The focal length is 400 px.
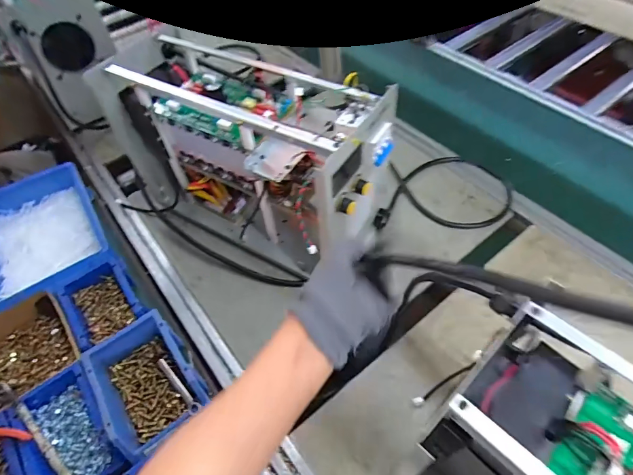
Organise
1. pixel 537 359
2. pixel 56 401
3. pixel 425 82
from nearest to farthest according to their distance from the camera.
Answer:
1. pixel 537 359
2. pixel 56 401
3. pixel 425 82

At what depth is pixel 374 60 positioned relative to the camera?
3.956 feet

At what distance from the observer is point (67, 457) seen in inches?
21.29

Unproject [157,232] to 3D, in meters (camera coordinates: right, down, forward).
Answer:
(-0.334, -0.011, 0.839)

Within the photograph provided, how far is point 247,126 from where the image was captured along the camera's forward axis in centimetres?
56.6

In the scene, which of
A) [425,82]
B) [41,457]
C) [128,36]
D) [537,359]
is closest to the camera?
[537,359]

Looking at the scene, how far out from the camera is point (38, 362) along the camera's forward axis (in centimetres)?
64.4

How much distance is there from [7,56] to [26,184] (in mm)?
622

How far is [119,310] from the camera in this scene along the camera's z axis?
2.185 ft

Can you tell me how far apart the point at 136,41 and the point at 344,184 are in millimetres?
813

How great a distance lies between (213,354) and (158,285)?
0.615ft

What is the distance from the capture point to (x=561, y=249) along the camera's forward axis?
2.485ft

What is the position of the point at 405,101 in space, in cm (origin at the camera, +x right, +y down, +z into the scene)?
(22.7, -34.9, 102.4)

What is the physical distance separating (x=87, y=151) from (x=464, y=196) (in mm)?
901

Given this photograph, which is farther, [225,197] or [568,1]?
[225,197]

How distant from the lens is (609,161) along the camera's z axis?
92.8 cm

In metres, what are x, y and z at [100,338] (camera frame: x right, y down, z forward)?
(-0.342, 0.161, 0.634)

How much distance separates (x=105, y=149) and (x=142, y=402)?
746 mm

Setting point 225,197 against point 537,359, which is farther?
point 225,197

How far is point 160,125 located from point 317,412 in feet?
1.778

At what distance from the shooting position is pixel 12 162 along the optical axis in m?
1.261

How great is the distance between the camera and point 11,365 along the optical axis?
2.099ft
